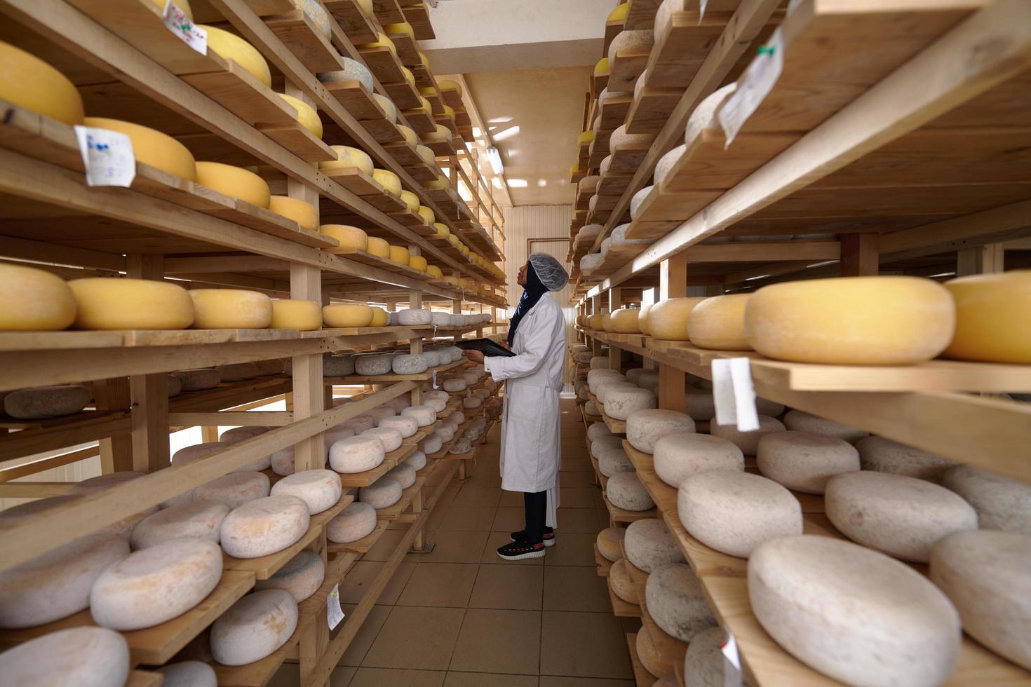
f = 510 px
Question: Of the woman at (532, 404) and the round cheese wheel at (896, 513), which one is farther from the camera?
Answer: I'd go with the woman.

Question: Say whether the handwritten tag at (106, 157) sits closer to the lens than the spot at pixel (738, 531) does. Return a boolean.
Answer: true

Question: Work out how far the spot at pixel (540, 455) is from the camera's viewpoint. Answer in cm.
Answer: 235.6 cm.

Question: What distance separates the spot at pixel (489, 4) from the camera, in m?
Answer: Around 3.143 m.

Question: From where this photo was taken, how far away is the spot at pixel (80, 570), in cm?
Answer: Somewhere near 95.0 cm.

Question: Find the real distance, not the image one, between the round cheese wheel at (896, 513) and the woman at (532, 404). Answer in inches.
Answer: About 64.1 in apart.

